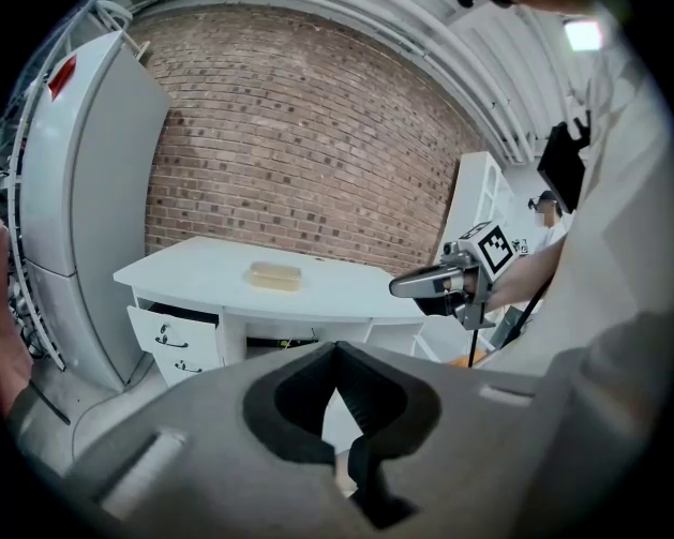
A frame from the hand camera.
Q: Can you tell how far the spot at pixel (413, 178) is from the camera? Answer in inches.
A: 41.4 in.
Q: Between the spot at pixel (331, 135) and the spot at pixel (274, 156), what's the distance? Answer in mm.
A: Approximately 355 mm.
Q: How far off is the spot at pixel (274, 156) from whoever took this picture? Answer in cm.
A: Looks like 73.3 cm.
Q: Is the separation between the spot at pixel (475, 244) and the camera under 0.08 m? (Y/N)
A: N.
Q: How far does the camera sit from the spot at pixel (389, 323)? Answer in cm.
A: Approximately 53.2 cm.
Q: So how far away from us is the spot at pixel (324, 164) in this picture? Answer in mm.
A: The spot at pixel (324, 164) sits about 833 mm away.
